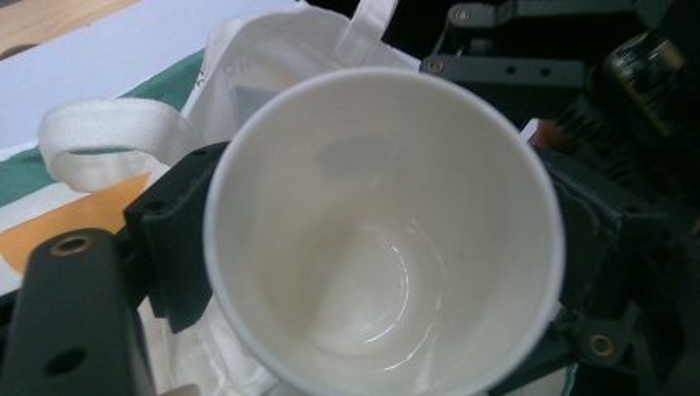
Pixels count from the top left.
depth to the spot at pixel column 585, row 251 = 7.6 cm
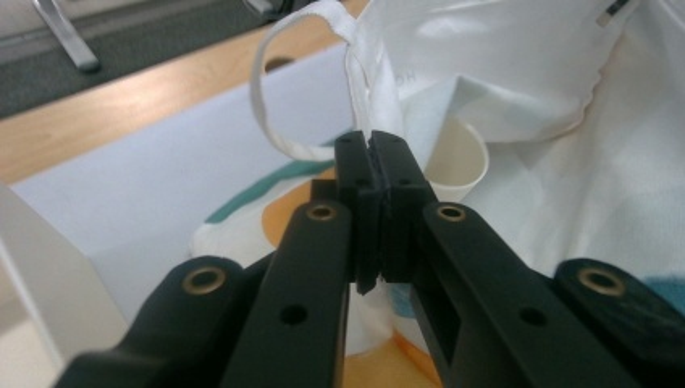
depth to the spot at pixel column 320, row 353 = 4.9 cm
